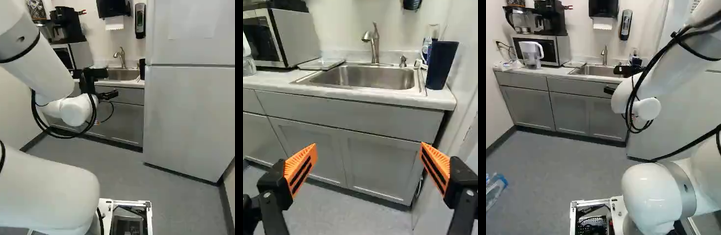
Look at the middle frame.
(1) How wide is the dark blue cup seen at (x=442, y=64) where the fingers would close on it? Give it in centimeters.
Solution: 7.7 cm
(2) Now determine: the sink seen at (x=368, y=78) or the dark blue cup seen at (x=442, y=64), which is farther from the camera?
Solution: the sink
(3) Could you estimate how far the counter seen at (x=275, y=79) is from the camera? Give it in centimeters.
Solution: 69.6 cm
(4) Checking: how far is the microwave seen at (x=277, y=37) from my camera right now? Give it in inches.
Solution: 27.8 in
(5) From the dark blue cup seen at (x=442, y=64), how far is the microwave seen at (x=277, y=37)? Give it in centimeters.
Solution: 83.9 cm
